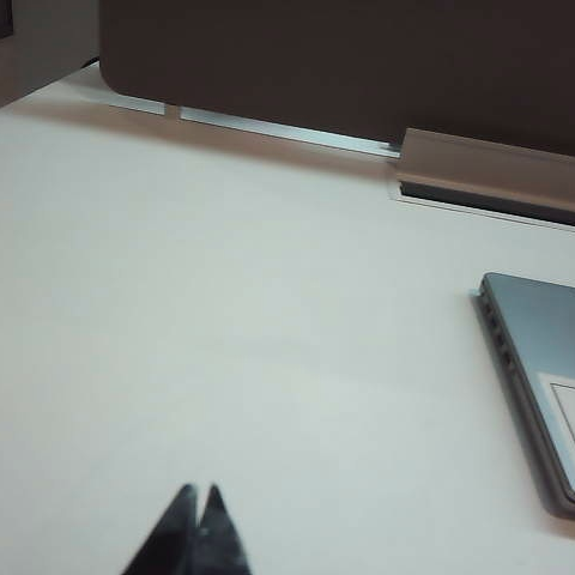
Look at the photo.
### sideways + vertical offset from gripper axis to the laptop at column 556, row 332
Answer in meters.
right by 0.228 and down by 0.142

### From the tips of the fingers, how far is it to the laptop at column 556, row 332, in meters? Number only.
0.382

